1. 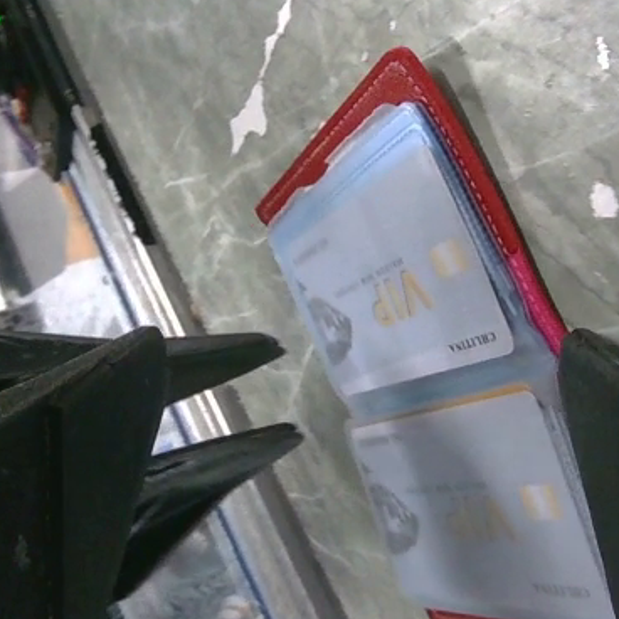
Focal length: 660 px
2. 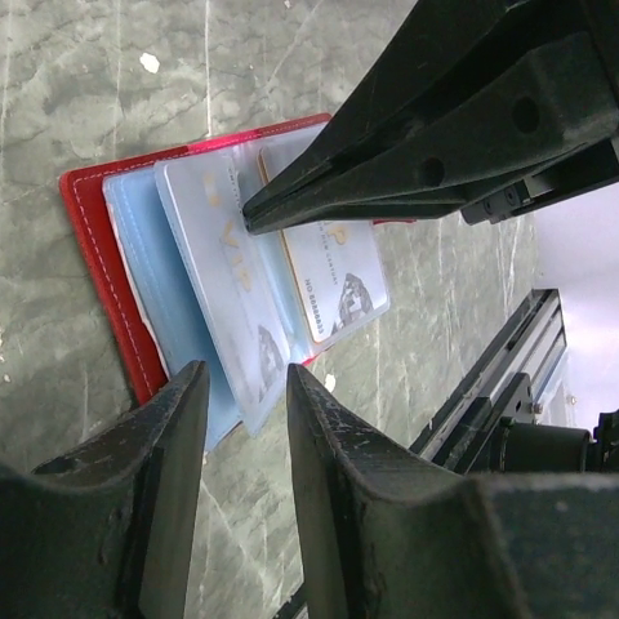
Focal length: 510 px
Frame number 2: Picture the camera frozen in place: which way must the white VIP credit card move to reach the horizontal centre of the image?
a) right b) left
a)
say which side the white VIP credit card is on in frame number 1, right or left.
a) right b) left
a)
